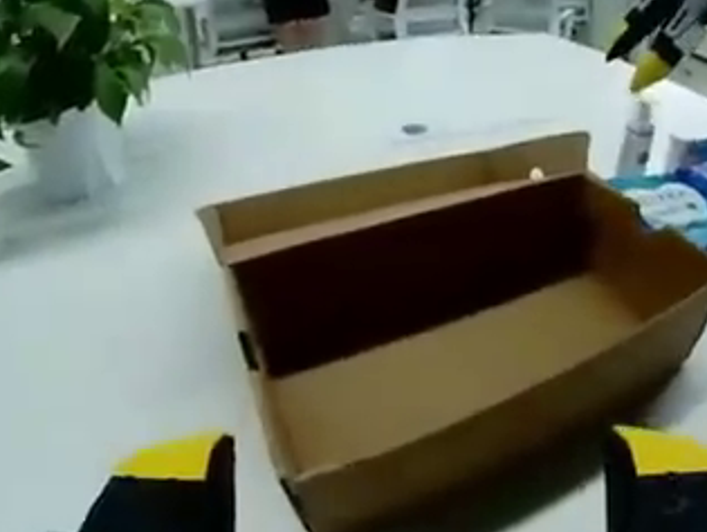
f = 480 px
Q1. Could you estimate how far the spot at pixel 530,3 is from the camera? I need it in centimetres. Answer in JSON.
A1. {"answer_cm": 267.0}

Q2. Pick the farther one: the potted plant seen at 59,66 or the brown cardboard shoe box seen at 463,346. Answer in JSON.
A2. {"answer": "potted plant"}

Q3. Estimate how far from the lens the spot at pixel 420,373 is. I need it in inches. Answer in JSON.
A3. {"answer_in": 12.6}

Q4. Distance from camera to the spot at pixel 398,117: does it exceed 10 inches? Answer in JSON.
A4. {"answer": true}

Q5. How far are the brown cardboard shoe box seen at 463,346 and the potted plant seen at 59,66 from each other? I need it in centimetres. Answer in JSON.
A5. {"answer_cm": 50.3}

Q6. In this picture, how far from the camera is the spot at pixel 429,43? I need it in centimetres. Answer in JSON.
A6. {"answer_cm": 108.2}

